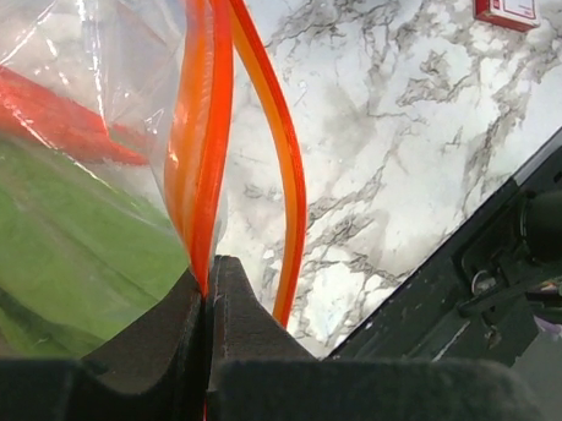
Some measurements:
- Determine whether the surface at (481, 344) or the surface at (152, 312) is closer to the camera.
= surface at (152, 312)
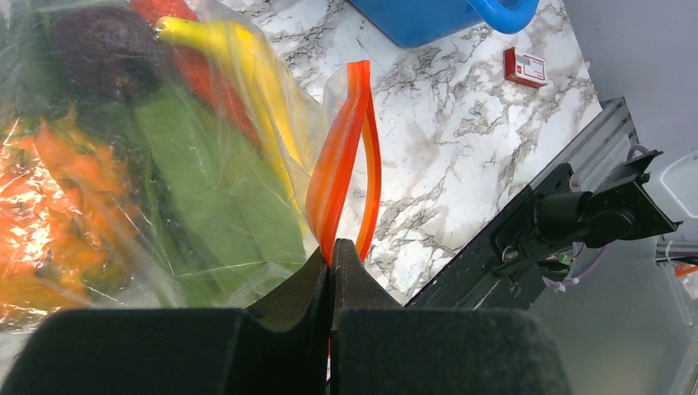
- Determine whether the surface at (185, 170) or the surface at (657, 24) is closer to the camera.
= surface at (185, 170)
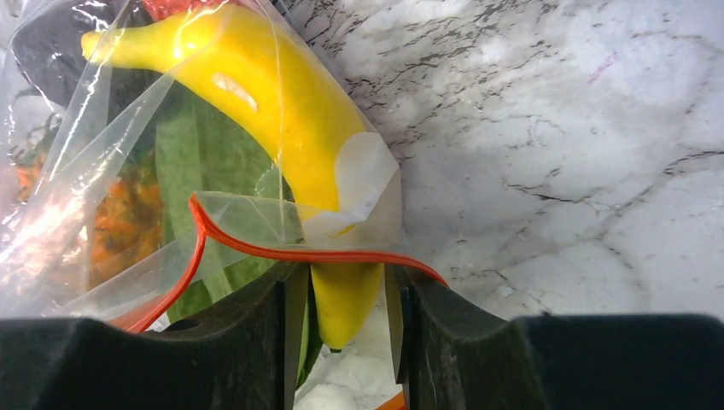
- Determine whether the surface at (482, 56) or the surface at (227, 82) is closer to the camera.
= surface at (227, 82)
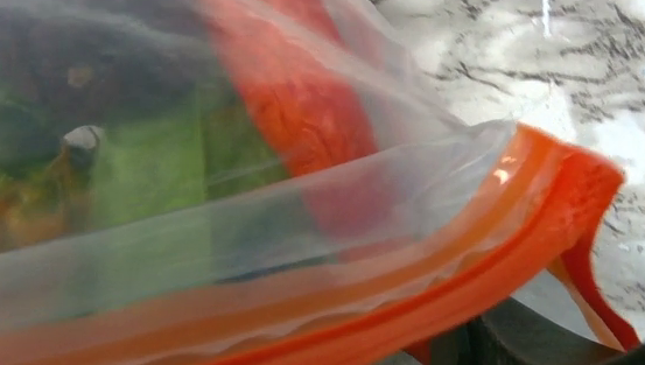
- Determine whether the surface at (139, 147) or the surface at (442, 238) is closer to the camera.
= surface at (442, 238)
